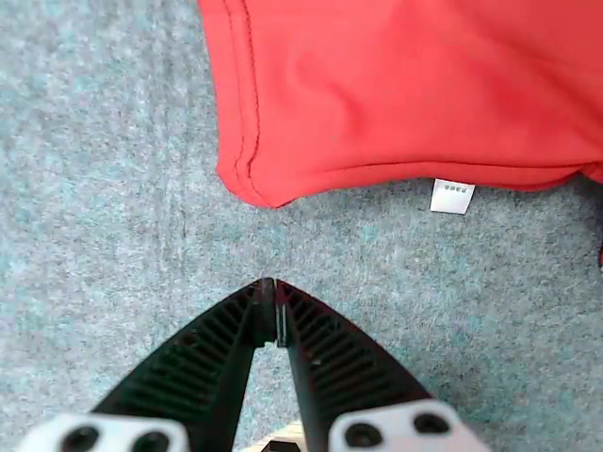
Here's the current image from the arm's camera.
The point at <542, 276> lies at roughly 19.1 centimeters from the camera.
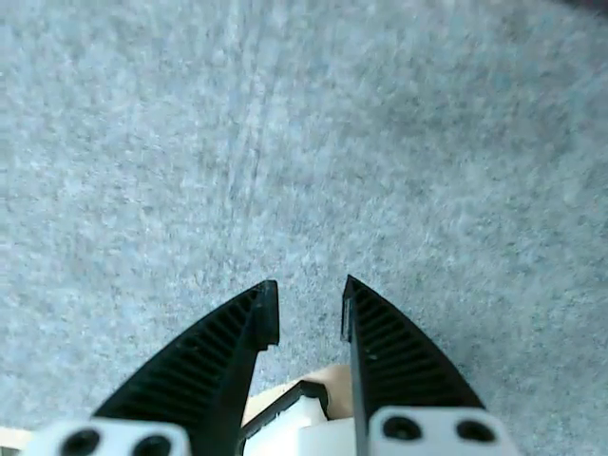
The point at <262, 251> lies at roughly 19.9 centimeters from the camera.
